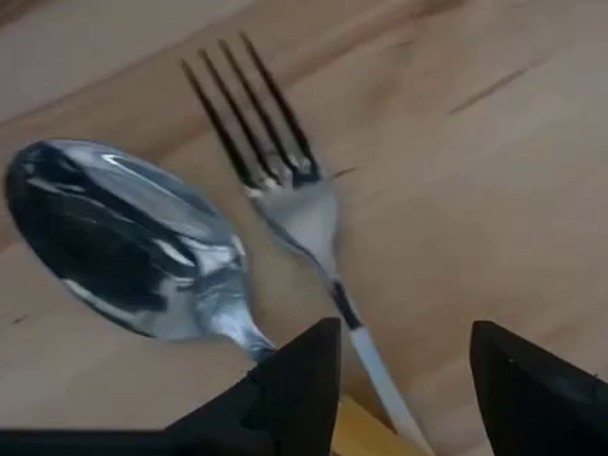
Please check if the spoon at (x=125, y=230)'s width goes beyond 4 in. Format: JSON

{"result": false}

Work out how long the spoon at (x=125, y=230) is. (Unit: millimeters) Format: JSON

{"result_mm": 73}

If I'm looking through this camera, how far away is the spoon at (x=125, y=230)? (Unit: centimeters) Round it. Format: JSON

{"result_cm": 12}

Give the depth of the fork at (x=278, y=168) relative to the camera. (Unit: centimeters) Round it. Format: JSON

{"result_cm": 12}

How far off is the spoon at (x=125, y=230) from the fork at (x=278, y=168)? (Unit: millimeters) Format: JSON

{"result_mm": 41}

